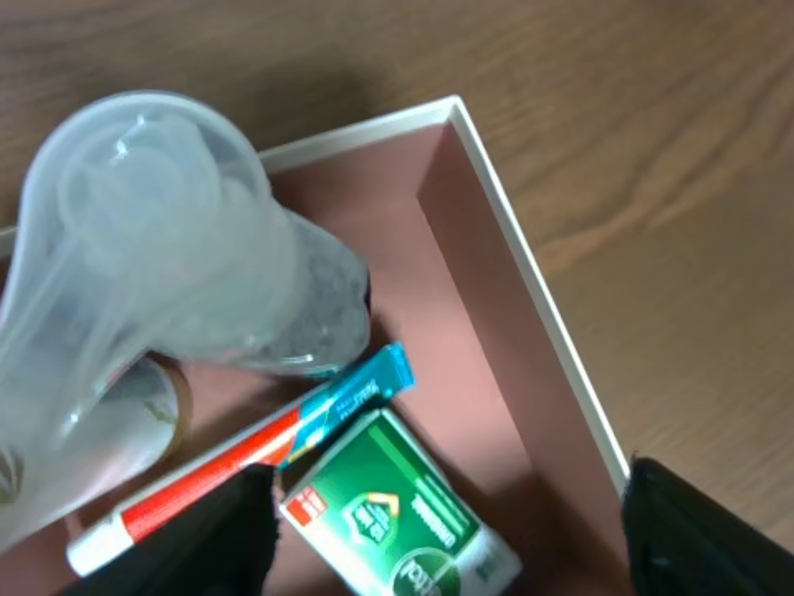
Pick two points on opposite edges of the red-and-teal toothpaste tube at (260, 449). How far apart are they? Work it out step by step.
Real span ≈ 14.3 cm
Edges: (70, 561), (407, 364)
Apparent span = √((407 - 70)² + (561 - 364)²) = 390 px
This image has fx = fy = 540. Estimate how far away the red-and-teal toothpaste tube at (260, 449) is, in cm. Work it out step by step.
Depth = focal length × real span / apparent span = 540 × 14.3 / 390 = 19.8 cm
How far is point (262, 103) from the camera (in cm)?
25.7
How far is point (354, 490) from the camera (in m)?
0.21
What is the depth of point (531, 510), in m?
0.24
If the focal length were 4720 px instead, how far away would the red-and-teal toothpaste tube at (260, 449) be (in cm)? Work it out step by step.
Depth = focal length × real span / apparent span = 4720 × 14.3 / 390 = 173.1 cm
